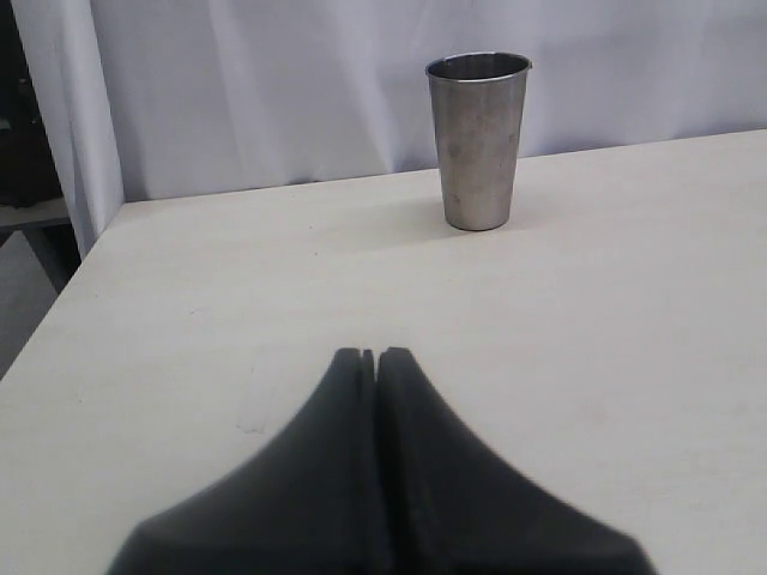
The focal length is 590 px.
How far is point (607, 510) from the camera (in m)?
0.297
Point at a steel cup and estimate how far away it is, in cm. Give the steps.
Location: (477, 139)
Endpoints: (479, 53), (479, 230)
Apparent size = 230 - 53 = 177 px
Actual size: about 15.9 cm
Depth = focal length * actual size / apparent size = 590 * 15.9 / 177 = 53.0 cm
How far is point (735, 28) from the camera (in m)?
0.632
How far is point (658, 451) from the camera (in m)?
0.323
